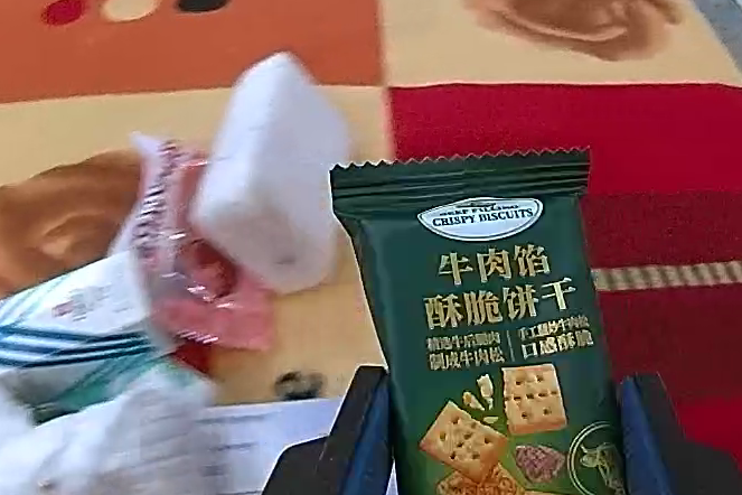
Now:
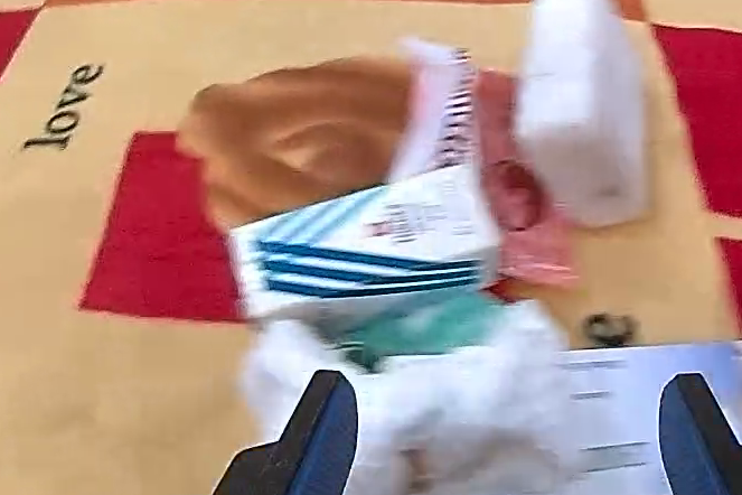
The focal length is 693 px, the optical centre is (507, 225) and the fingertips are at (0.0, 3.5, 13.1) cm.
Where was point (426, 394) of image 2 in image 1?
[50, 444]
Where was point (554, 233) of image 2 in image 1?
[254, 300]
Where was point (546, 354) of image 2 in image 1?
[154, 410]
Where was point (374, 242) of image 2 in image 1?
[58, 321]
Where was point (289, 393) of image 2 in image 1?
out of view
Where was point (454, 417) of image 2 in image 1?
[67, 463]
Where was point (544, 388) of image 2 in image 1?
[141, 440]
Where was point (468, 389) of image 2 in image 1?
[77, 440]
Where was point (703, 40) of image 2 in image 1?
[439, 97]
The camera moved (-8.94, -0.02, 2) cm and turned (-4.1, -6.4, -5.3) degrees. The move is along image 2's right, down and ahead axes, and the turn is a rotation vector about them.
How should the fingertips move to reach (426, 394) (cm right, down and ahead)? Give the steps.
Match in image 1: (50, 444)
Lens distortion: too large to triangulate
Depth by eye ≈ 14.4 cm
Right of the camera = (x - centre x) × depth / focal length = (426 - 507) × 14.4 / 693 = -1.7 cm
Down from the camera = (y - centre y) × depth / focal length = (394 - 225) × 14.4 / 693 = 3.5 cm
From the fingertips = (right, down, depth) - fingertips = (-1.7, 3.5, 14.4) - (0.0, 3.5, 13.1) = (-1.7, 0.0, 1.3) cm
Between the fingers? maybe
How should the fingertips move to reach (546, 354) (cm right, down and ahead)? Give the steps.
Match in image 1: (154, 410)
Lens distortion: too large to triangulate
Depth by eye ≈ 16.2 cm
Right of the camera = (x - centre x) × depth / focal length = (546 - 507) × 16.2 / 693 = 0.9 cm
Down from the camera = (y - centre y) × depth / focal length = (354 - 225) × 16.2 / 693 = 3.0 cm
From the fingertips = (right, down, depth) - fingertips = (0.9, 3.0, 16.2) - (0.0, 3.5, 13.1) = (0.9, -0.5, 3.1) cm
Between the fingers? no
